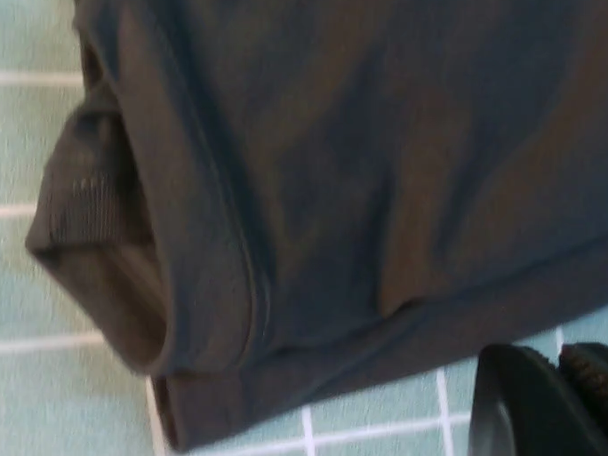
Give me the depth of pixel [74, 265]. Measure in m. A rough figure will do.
0.22 metres

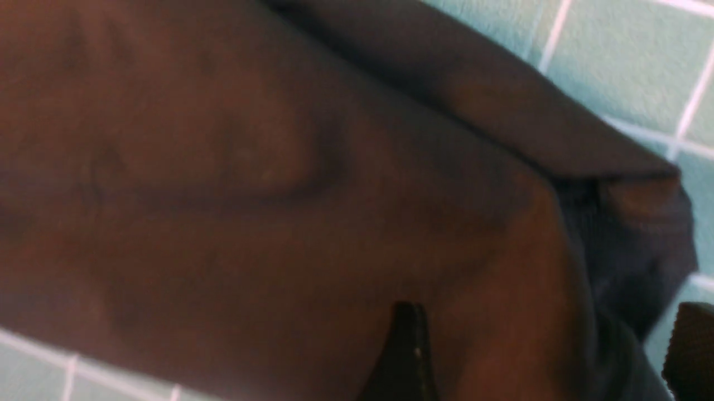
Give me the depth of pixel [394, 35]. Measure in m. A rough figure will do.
0.16 metres

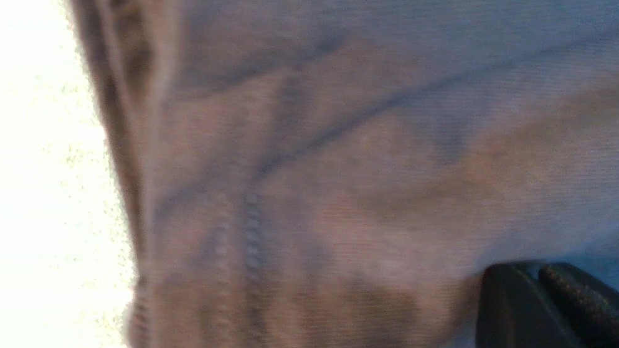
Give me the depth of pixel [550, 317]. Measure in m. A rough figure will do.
0.09 metres

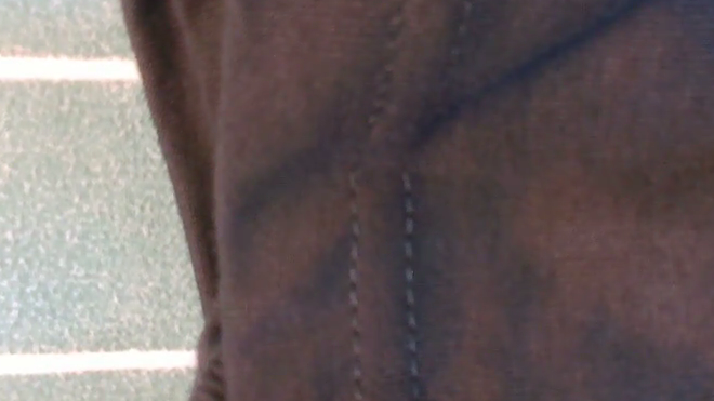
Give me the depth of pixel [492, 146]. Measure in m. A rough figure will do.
0.10 metres

